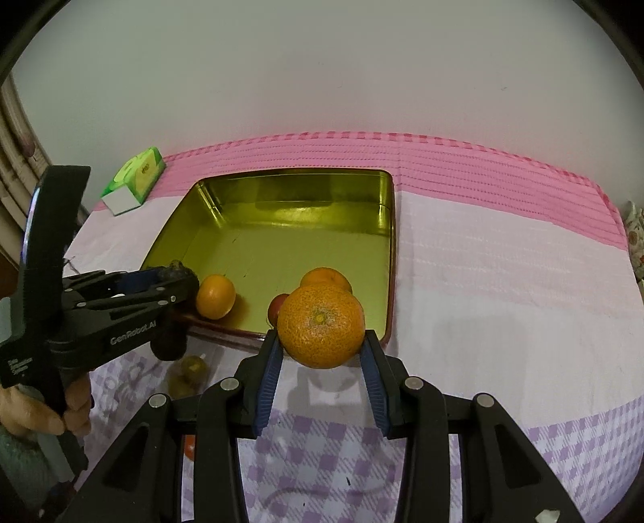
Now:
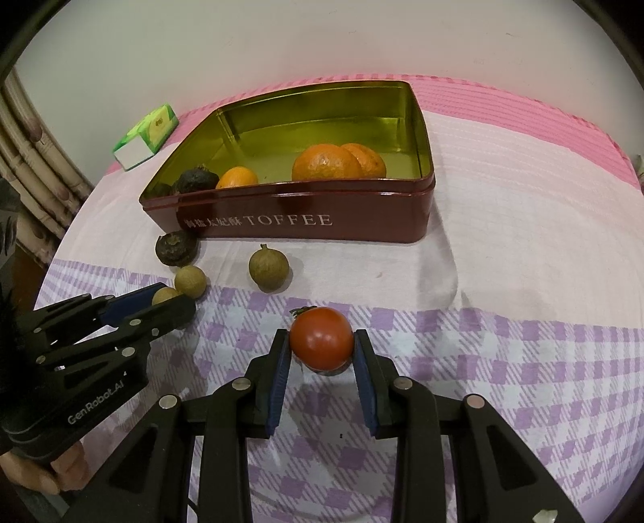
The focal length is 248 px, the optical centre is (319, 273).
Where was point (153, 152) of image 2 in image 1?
[140, 202]
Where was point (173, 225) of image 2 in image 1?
hidden
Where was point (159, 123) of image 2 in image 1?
[146, 169]
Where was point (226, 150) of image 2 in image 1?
[209, 222]
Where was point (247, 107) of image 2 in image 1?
[230, 181]
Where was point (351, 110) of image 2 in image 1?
[331, 194]
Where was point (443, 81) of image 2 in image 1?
[431, 143]
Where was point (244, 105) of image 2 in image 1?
[227, 179]
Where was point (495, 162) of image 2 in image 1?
[467, 260]
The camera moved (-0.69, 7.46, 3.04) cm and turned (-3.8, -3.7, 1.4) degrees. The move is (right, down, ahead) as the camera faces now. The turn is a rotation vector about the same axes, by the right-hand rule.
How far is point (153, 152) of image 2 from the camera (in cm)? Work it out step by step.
In image 1: (140, 202)
Lens distortion: too large to triangulate
Estimated depth ≈ 34.4 cm
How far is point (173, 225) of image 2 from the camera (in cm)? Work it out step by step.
In image 1: hidden, so can't triangulate
Estimated depth ≈ 18.5 cm
